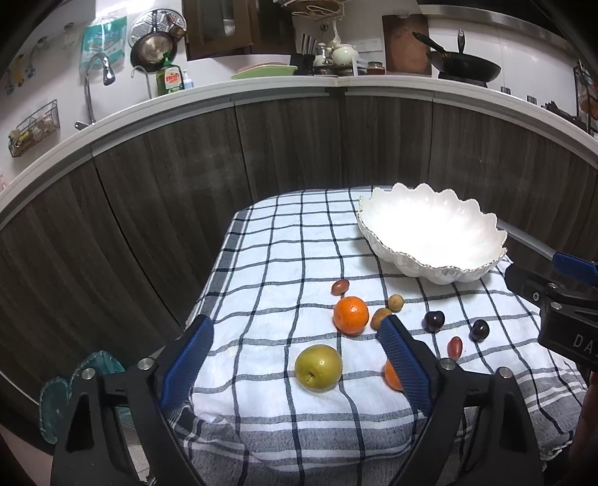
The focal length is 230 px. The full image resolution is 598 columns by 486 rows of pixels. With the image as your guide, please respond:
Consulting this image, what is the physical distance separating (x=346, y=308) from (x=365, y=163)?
73.3 cm

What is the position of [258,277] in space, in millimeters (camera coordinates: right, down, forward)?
(-59, 36, 357)

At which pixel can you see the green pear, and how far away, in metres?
[318,367], 0.194 metres

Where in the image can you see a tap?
(109, 76)

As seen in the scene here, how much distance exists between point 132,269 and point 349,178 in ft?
2.836

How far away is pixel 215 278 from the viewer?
36.0 centimetres

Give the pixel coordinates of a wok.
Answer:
[464, 69]

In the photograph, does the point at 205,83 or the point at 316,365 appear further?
the point at 205,83

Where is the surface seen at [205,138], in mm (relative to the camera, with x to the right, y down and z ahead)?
(-238, -303, 512)

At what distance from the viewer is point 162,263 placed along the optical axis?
0.573 meters

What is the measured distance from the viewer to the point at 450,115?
0.471 m

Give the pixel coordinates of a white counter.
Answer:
(336, 84)

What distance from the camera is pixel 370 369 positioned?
21.8 cm

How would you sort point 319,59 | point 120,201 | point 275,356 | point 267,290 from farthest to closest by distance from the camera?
1. point 319,59
2. point 120,201
3. point 267,290
4. point 275,356

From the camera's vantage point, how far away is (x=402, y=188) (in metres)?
0.446

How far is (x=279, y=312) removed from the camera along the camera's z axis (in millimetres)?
299

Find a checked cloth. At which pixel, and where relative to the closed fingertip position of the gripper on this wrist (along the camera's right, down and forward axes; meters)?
(284, 239), offset (-0.021, -0.062, 0.302)

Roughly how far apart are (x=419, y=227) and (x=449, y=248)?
8.6 centimetres

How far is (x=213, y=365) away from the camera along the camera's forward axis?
238 millimetres

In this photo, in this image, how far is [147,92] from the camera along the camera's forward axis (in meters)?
0.651

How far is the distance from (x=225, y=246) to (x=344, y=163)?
0.681 m

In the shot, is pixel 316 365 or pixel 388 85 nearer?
pixel 316 365
